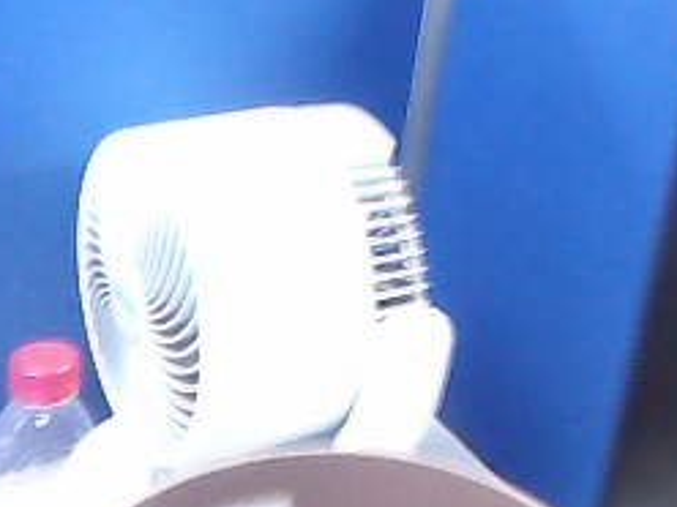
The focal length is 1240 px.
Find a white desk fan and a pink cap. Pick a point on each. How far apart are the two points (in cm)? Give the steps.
White desk fan: at (260, 309), depth ~ 66.2 cm
Pink cap: at (47, 363), depth ~ 62.3 cm
Difference across the image ~ 10.2 cm
Depth difference = 66.2 - 62.3 = 3.9 cm
Straight-line distance = sqrt(difference across the image**2 + depth difference**2) = sqrt(10.2**2 + 3.9**2) = 10.9 cm
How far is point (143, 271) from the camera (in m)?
0.711
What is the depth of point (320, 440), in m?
0.744
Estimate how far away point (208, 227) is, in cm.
66.6
